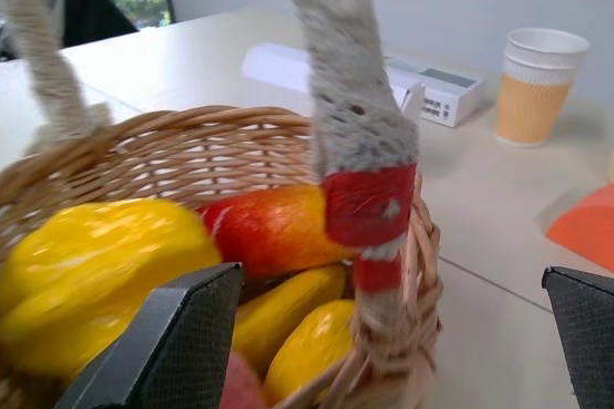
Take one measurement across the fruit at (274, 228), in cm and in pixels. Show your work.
Physical span ~ 4.6 cm
Edge pixels: (265, 191), (285, 273)
Apparent span = sqrt((285 - 265)**2 + (273 - 191)**2) = 84 px
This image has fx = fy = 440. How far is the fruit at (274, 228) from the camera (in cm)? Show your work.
Depth = focal length * physical span / apparent span = 440 * 4.6 / 84 = 24.1 cm
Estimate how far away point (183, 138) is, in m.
0.238
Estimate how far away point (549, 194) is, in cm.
37.9
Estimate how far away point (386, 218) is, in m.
0.090
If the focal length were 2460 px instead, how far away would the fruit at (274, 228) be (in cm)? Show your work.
Depth = focal length * physical span / apparent span = 2460 * 4.6 / 84 = 134.7 cm
